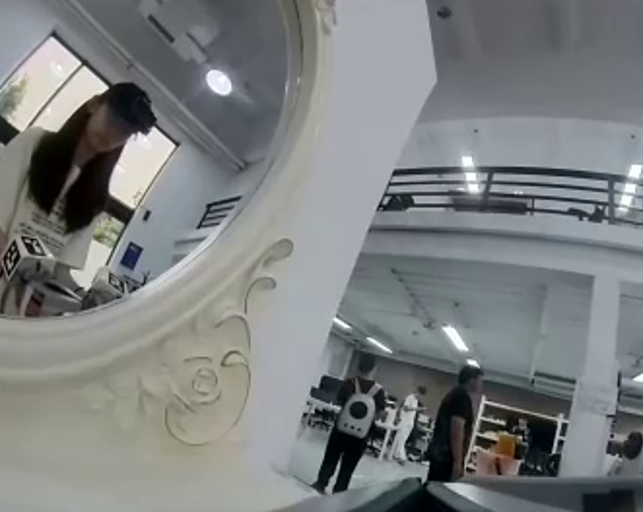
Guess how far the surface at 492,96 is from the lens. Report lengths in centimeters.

349

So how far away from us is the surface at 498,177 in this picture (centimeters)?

309

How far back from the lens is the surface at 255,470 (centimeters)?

36

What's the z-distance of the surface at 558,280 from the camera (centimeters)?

205

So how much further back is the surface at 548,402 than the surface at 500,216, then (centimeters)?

85

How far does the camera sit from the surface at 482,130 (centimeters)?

417

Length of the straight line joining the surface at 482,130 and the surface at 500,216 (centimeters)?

251

